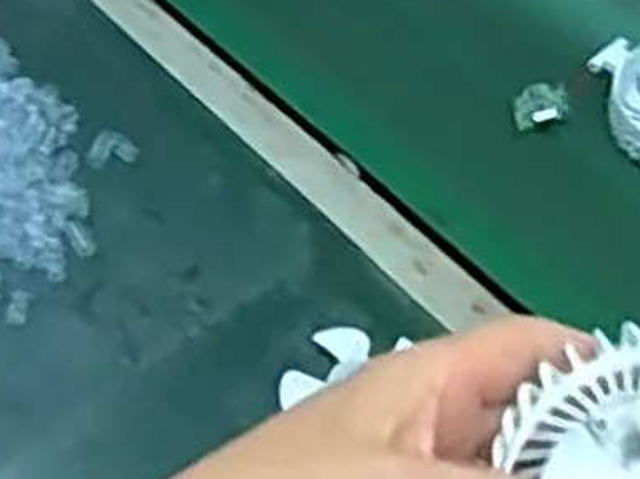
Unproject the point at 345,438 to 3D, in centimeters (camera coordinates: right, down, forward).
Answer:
(0.7, 5.1, 31.7)

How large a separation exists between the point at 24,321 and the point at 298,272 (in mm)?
139

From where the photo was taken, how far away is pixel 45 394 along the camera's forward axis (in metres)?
0.597

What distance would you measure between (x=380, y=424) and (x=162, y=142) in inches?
15.88

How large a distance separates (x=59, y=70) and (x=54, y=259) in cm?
14.4

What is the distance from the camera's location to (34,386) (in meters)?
0.600

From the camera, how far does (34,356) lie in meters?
0.609

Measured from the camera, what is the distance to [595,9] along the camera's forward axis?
869 mm

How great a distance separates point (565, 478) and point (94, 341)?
1.069ft

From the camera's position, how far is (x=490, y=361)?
34.3 cm

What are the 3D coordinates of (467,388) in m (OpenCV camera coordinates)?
(0.041, 0.041, 0.340)

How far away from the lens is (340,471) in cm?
30.5

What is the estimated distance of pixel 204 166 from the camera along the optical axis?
0.685 meters

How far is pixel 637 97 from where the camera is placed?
0.723 metres

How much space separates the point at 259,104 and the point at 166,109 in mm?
55

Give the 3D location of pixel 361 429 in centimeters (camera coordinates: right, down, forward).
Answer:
(1.1, 4.9, 31.8)

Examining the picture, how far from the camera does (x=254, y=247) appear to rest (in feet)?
2.151

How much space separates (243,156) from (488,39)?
0.913 feet
